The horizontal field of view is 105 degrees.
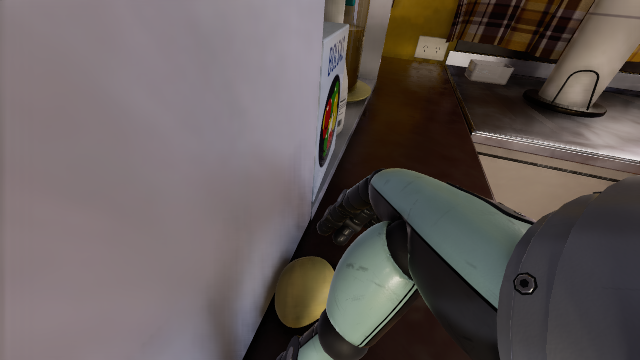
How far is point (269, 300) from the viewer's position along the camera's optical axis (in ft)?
0.602

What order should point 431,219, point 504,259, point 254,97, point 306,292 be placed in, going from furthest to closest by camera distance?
1. point 306,292
2. point 254,97
3. point 431,219
4. point 504,259

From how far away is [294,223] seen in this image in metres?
0.199

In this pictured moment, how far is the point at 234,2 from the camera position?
72 millimetres

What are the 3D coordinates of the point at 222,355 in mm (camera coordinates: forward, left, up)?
(125, 50, -90)

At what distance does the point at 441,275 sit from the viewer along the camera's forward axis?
0.063 meters

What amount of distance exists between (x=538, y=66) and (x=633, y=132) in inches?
18.00

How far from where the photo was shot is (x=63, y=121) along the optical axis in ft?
0.133

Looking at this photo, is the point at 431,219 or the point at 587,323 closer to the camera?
the point at 587,323

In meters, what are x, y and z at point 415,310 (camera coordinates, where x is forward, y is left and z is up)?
(0.197, -0.077, -0.105)

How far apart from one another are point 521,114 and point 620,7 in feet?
0.824

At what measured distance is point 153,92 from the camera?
55 mm

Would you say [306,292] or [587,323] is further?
[306,292]

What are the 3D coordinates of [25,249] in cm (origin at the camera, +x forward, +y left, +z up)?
(4.0, 4.8, -1.1)

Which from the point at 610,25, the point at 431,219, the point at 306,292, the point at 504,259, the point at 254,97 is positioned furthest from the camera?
the point at 610,25

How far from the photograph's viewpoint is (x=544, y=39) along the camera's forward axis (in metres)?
0.778

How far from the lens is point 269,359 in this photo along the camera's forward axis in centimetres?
16.4

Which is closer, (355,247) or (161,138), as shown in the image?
(161,138)

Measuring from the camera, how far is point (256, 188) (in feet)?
0.382

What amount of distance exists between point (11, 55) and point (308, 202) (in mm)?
202

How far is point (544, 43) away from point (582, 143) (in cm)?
52.4

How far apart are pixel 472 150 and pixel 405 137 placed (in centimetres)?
11.1

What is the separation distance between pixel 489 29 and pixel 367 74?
48.3 centimetres
